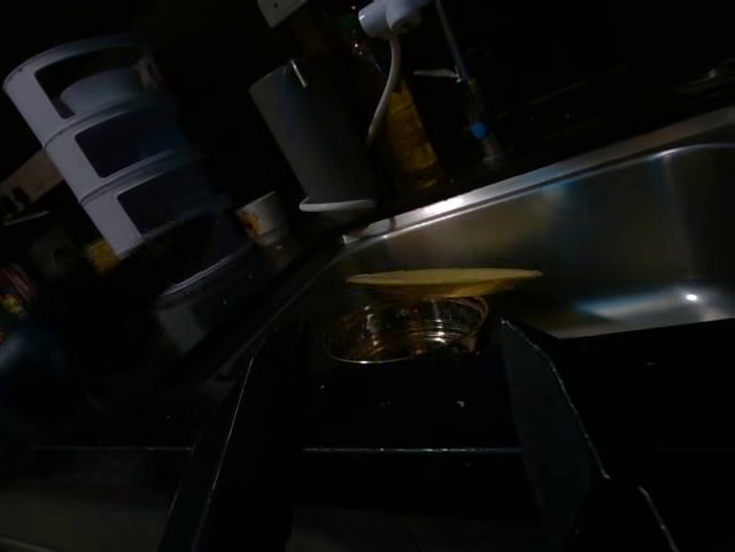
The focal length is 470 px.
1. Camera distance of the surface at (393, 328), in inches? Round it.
20
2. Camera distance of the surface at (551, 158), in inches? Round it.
21
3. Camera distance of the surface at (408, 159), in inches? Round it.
27
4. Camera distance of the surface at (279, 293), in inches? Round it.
23
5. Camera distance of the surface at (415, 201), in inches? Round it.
26
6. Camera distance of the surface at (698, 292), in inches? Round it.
19
